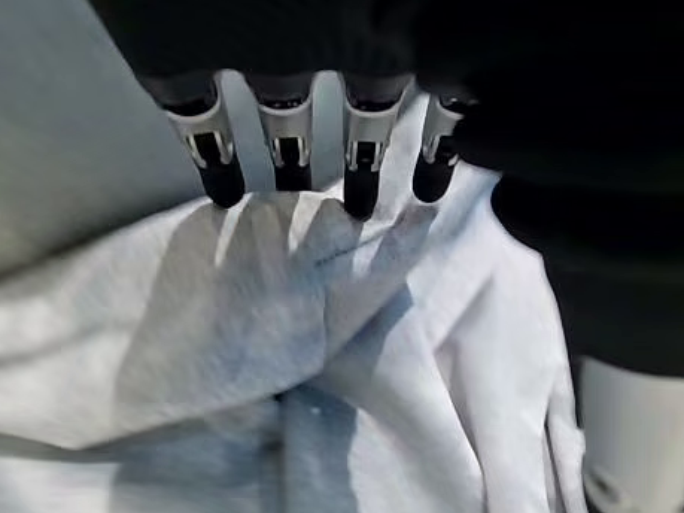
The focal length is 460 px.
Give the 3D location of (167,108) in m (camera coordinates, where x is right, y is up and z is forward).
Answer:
(-0.037, 0.031, 0.106)

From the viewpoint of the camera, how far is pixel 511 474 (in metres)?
0.20

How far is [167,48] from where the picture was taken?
0.08m

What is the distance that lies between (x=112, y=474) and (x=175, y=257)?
0.07 m

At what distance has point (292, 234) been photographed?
0.17 meters

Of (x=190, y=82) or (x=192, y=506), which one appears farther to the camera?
(x=192, y=506)

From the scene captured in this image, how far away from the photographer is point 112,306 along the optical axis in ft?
0.48

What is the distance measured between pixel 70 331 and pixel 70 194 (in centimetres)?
4.2

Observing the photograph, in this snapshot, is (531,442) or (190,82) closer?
(190,82)

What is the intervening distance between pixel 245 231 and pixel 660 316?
129mm

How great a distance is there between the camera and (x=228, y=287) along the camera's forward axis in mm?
157

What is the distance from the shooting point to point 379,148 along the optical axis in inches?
5.46

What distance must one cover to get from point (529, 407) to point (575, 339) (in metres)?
0.22

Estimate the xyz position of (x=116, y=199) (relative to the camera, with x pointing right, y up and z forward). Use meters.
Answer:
(-0.073, 0.018, 0.158)

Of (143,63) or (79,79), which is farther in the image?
(79,79)

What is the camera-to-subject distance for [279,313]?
6.34 inches

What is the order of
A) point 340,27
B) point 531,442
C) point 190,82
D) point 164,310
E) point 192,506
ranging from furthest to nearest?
point 531,442
point 164,310
point 192,506
point 190,82
point 340,27

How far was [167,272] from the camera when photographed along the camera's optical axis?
0.15 meters

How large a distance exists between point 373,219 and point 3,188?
4.40 inches

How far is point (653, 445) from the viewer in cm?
6.6

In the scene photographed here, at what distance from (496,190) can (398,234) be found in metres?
0.11

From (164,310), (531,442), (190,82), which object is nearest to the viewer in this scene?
(190,82)

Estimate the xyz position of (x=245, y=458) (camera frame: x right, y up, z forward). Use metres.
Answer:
(-0.032, -0.066, 0.148)
